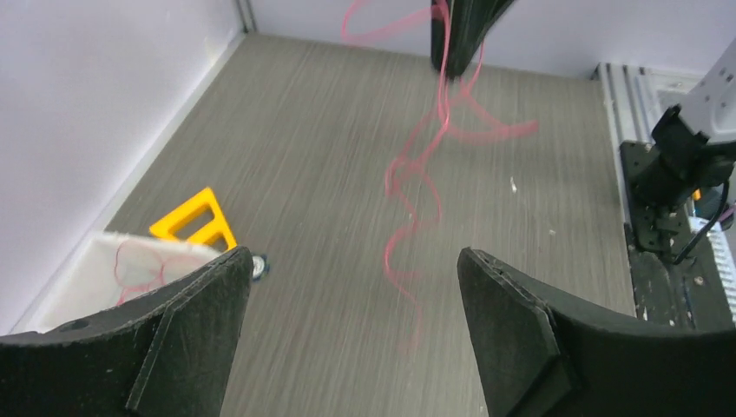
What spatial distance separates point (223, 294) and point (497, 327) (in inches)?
3.29

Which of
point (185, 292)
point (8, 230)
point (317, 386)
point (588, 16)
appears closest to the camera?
point (185, 292)

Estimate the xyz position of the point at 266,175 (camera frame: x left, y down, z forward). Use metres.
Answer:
(0.154, -0.050, 0.571)

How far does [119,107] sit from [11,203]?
7.56 inches

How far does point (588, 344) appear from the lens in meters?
0.07

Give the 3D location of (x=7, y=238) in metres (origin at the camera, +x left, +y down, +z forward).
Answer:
(0.423, 0.034, 0.435)

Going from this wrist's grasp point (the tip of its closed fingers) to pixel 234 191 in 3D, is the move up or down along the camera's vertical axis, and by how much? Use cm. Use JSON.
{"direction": "up", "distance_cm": 4.4}

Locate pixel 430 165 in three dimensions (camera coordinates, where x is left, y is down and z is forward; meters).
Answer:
(-0.097, -0.067, 0.579)

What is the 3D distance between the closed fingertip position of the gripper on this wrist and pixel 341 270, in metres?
0.34

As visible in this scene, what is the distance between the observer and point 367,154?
1.949ft

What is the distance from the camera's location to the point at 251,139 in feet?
2.02

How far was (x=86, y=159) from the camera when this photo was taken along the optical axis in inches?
20.25

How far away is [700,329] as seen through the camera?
0.43 metres

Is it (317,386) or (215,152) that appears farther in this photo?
(215,152)

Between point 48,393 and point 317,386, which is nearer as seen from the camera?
point 48,393

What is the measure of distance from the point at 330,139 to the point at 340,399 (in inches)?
15.09

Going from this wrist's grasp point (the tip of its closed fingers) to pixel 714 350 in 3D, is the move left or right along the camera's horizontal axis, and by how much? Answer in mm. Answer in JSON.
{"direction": "right", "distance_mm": 46}

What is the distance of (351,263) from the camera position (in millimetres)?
489

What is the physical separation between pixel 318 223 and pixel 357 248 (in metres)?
0.07

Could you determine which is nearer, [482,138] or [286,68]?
[482,138]

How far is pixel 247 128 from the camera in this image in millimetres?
631

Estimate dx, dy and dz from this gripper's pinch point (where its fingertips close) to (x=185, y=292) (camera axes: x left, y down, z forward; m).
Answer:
(0.044, 0.003, -0.054)

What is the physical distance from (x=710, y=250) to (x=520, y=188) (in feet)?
0.82

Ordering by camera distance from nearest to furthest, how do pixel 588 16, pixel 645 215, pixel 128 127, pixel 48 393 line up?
pixel 48 393
pixel 645 215
pixel 128 127
pixel 588 16

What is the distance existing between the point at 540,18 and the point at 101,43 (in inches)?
28.01

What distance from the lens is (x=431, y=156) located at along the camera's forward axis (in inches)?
23.21

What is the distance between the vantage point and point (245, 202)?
54.4 centimetres
